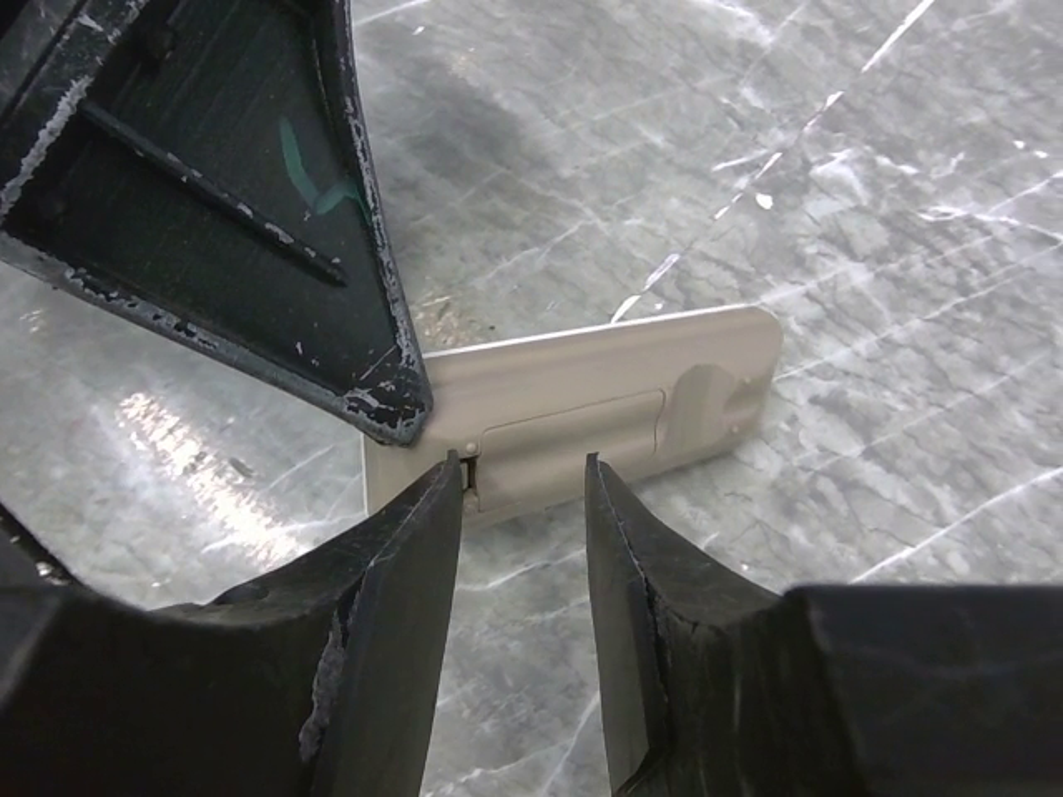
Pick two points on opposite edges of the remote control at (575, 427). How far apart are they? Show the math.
True size ≈ 3.9 cm
Opposite edges: (560, 333), (584, 480)
Apparent size = √((584 - 560)² + (480 - 333)²) = 149 px
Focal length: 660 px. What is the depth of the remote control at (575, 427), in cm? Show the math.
Distance = focal length · true size / apparent size = 660 · 3.9 / 149 = 17.3 cm
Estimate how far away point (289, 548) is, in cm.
20.4
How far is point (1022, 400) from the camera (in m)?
0.25
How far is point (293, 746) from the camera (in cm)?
6.1
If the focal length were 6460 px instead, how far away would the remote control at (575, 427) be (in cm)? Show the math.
Distance = focal length · true size / apparent size = 6460 · 3.9 / 149 = 169.1 cm
